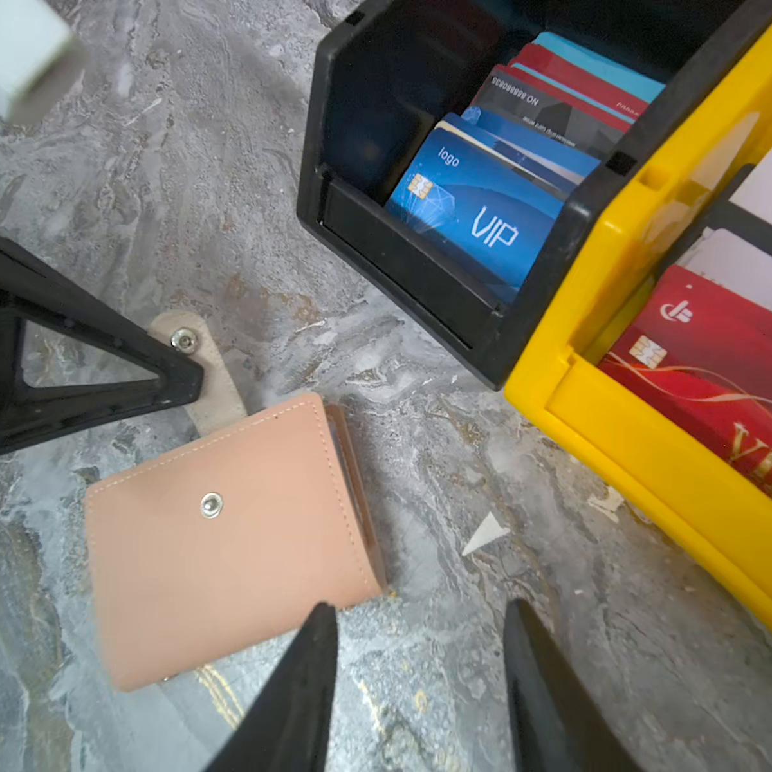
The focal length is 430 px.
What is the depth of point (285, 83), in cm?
27.5
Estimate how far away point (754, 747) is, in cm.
13.7
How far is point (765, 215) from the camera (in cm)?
16.9
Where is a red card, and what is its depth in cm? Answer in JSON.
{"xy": [534, 57], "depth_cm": 21.4}
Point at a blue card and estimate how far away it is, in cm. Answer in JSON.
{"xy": [466, 199], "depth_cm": 19.8}
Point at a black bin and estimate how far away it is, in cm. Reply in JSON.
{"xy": [410, 55], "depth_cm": 18.3}
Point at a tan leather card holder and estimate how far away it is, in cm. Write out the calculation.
Location: (204, 583)
Opposite edges: (187, 445), (262, 640)
Apparent size = √((262 - 187)² + (640 - 445)²) = 209 px
True size ≈ 7.8 cm
Distance = focal length × true size / apparent size = 430 × 7.8 / 209 = 16.0 cm
